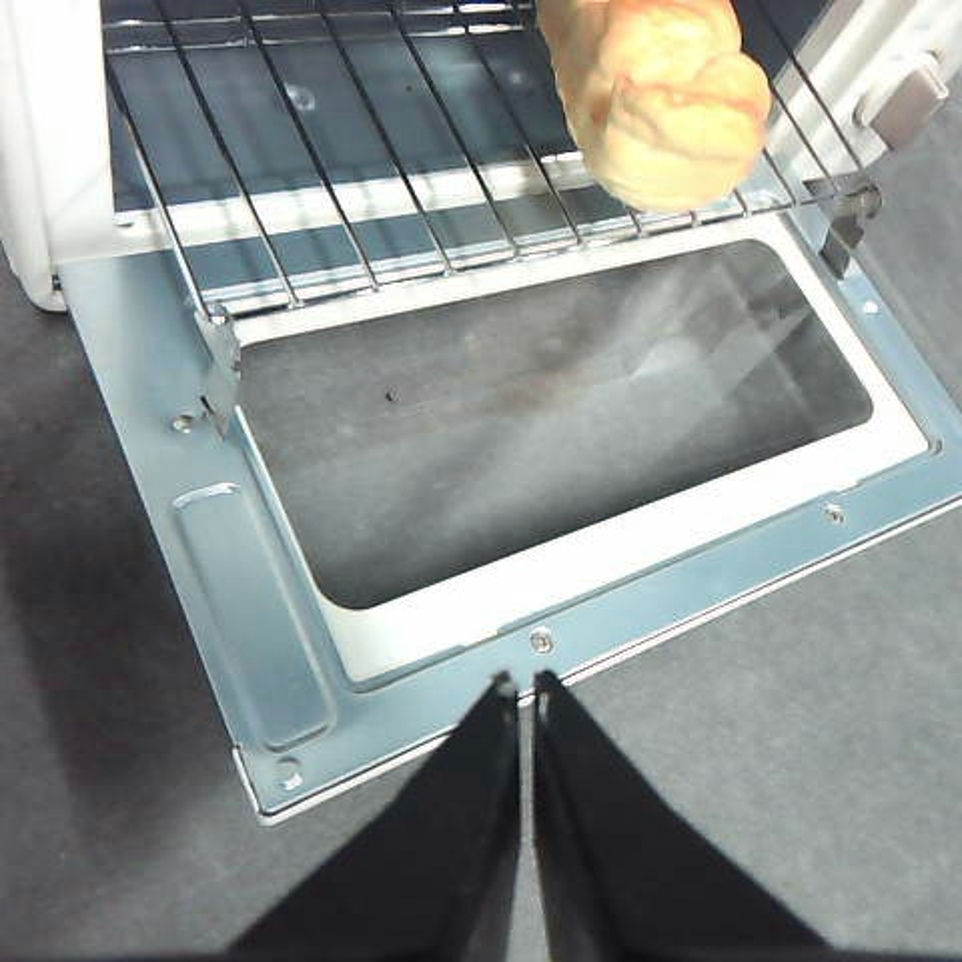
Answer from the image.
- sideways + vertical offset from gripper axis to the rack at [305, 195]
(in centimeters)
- 6.9 centimeters left and 5.6 centimeters up
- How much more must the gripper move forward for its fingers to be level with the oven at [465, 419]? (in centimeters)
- 20.2 centimeters
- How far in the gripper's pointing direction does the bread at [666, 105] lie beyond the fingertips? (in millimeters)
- 187 millimeters
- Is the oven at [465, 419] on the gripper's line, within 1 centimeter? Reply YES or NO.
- NO
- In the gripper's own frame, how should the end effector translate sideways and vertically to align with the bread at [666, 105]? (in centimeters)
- 4.2 centimeters right and 8.2 centimeters up
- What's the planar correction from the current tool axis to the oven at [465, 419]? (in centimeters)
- 2.3 centimeters left and 2.3 centimeters down
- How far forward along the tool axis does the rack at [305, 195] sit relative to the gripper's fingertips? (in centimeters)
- 18.1 centimeters
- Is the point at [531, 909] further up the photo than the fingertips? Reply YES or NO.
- NO
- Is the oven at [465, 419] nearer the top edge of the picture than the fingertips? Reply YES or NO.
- YES
